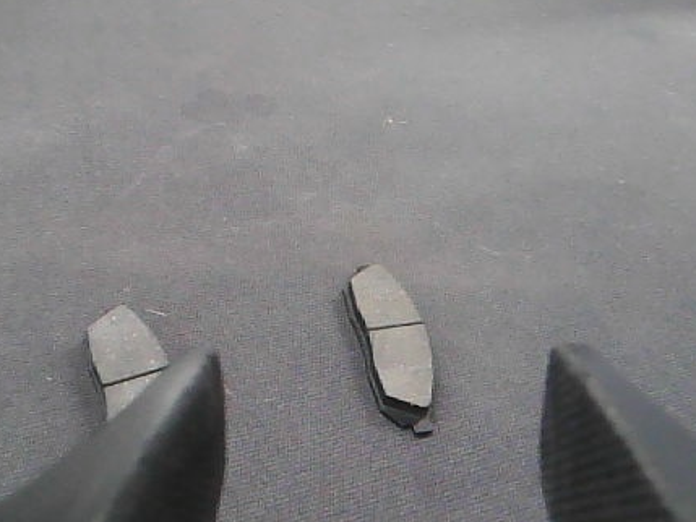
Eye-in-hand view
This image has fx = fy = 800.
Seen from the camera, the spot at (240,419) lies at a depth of 40 centimetres.
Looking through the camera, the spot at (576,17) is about 78 centimetres away.
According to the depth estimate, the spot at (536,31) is 75 centimetres from the camera.
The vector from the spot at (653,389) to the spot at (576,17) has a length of 47 centimetres.
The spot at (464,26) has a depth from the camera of 74 centimetres.
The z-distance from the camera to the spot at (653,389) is 45 centimetres.
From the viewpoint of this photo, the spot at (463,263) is 50 centimetres away.
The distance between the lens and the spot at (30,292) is 45 centimetres.
